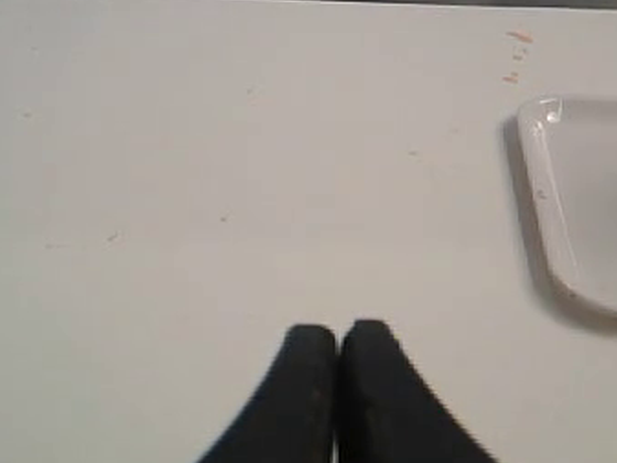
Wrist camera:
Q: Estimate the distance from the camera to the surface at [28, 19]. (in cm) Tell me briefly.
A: Its depth is about 67.9 centimetres.
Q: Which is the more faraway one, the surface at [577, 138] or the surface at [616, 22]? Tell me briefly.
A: I'd go with the surface at [616, 22].
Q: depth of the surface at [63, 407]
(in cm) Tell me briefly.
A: About 36.4 centimetres.
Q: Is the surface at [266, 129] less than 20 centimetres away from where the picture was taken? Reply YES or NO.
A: NO
